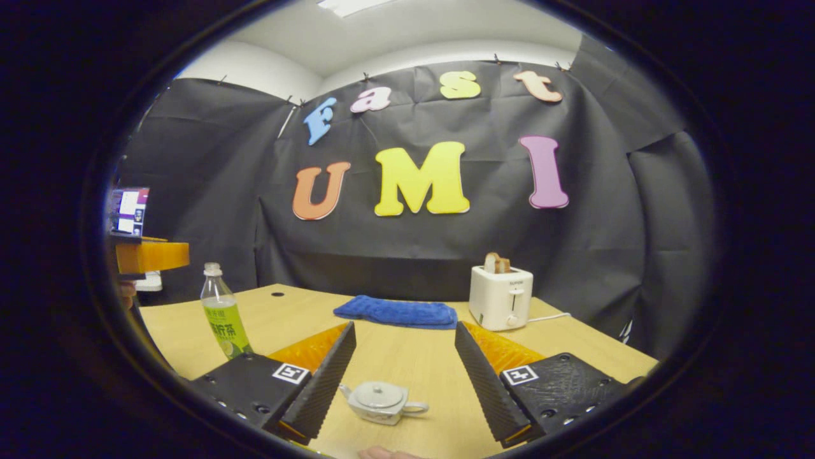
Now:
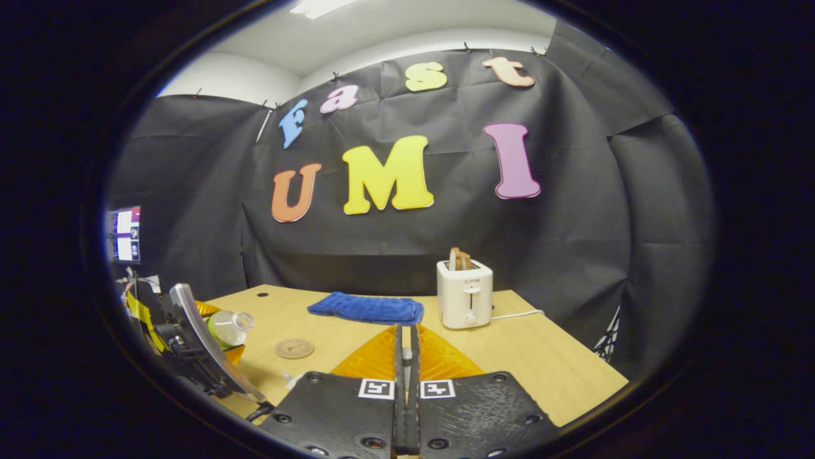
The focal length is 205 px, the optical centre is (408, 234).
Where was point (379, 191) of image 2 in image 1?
[413, 194]
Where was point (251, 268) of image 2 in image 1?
[264, 266]
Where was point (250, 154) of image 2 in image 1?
[271, 148]
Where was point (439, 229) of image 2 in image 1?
[473, 235]
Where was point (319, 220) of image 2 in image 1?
[346, 220]
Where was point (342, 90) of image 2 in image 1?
[374, 91]
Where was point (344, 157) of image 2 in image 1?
[377, 157]
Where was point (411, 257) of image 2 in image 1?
[444, 262]
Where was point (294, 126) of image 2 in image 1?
[321, 123]
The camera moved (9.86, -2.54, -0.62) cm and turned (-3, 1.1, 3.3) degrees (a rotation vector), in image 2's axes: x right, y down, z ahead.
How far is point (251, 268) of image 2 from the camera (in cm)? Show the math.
Same point in image 1: (264, 266)
Lens distortion: too large to triangulate
Depth by eye ≈ 83.0 cm
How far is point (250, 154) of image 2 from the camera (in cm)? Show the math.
Same point in image 1: (271, 148)
Lens distortion: too large to triangulate
Depth by eye ≈ 90.3 cm
